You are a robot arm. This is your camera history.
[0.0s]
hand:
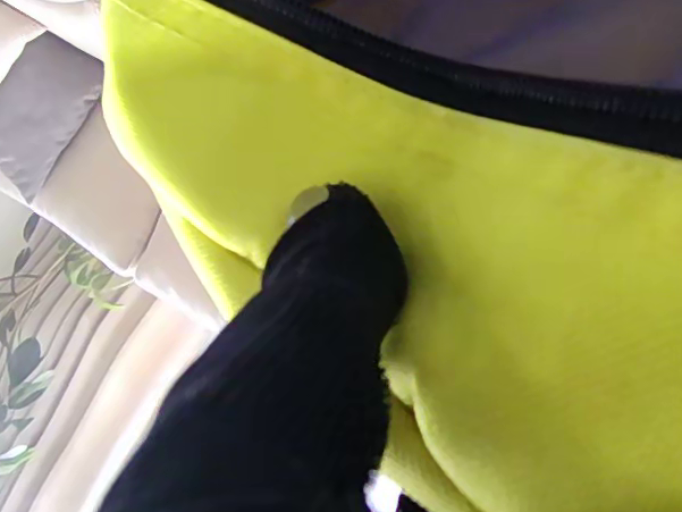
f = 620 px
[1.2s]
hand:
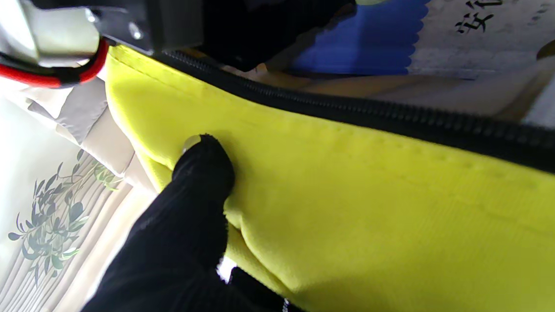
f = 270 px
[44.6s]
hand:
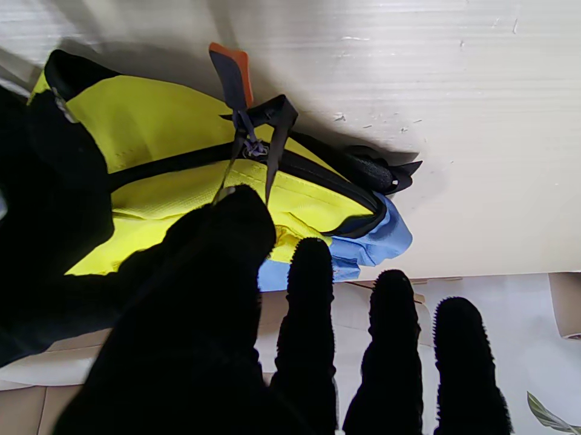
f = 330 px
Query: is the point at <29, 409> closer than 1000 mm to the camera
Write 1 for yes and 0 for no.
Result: 1
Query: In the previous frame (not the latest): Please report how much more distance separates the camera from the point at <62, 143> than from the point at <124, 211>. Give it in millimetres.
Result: roughly 112 mm
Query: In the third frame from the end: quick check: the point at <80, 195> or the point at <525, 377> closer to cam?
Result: the point at <525, 377>
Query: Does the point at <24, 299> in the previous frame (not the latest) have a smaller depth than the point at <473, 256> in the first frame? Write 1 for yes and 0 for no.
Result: 0
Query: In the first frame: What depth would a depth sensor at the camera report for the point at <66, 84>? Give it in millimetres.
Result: roughly 826 mm
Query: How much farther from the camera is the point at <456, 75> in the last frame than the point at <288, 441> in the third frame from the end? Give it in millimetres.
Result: 127 mm
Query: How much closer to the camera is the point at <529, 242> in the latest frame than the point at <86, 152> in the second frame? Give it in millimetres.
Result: 210 mm
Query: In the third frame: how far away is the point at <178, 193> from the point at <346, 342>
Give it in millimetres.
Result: roughly 581 mm
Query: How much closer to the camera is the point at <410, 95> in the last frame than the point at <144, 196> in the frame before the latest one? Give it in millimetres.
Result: 377 mm
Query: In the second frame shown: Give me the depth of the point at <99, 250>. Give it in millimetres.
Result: roughly 578 mm
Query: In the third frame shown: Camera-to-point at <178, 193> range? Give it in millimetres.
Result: roughly 187 mm
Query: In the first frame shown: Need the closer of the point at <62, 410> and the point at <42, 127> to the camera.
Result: the point at <62, 410>
